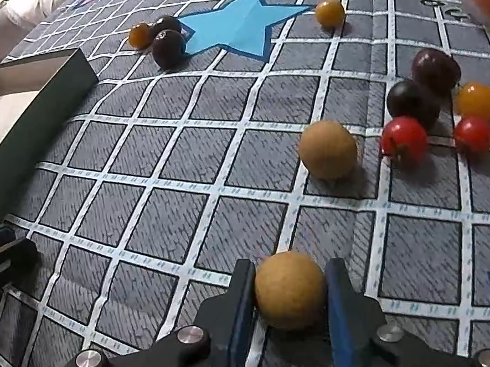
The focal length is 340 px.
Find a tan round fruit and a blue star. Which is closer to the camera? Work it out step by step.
Tan round fruit: at (291, 295), depth ≈ 10.3 cm
Blue star: at (239, 27), depth ≈ 25.1 cm
Compare the depths: 10.3 < 25.1
Closer to the camera: tan round fruit
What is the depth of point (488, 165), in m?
0.149
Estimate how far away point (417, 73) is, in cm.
17.5
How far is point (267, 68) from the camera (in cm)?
21.1
